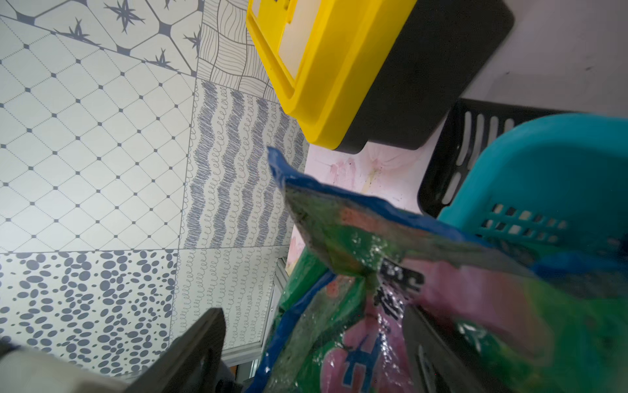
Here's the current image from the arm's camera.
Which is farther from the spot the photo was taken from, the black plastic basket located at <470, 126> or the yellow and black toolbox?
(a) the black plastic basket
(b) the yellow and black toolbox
(a)
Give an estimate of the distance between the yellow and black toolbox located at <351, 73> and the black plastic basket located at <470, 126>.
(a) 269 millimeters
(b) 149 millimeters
(b)
